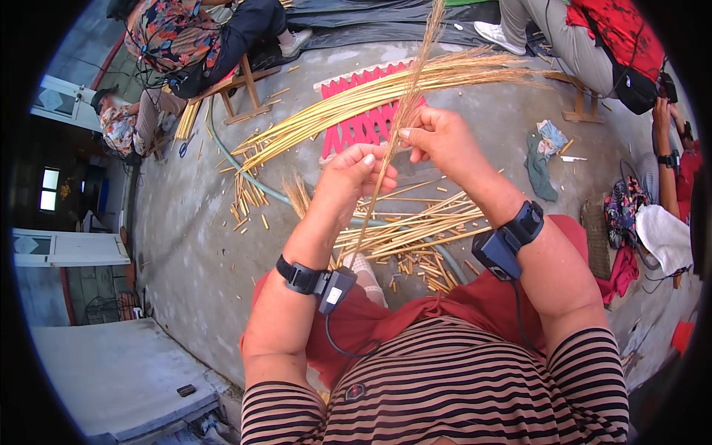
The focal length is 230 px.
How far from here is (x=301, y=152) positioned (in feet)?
2.76

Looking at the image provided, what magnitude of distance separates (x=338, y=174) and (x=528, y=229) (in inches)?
8.98

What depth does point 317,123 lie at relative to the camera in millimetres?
517

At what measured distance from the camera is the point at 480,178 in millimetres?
211

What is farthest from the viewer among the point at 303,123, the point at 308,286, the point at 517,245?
the point at 303,123

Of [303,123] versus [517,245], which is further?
[303,123]

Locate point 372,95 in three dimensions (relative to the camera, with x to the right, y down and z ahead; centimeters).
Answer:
(2.5, -28.8, 46.3)

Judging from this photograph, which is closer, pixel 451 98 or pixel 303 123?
pixel 303 123

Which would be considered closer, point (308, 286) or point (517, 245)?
point (517, 245)

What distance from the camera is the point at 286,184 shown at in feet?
2.48

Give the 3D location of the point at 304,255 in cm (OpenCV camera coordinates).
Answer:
(-6.9, 4.0, 27.2)

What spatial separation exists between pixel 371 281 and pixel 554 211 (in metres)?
0.68

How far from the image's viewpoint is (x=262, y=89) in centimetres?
95.0

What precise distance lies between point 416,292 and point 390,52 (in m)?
0.95

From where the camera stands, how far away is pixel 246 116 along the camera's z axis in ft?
3.15

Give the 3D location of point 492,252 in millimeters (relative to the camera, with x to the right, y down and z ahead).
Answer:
(135, 31, 206)

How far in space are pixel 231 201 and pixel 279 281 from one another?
2.804 feet

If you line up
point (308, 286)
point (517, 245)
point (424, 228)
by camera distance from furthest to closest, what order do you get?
point (424, 228), point (308, 286), point (517, 245)

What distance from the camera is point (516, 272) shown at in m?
0.21

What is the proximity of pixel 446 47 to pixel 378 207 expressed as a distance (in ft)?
2.51

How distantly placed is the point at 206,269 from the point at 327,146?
0.98 m

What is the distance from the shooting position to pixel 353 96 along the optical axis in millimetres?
482

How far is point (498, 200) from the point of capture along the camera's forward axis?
207 millimetres
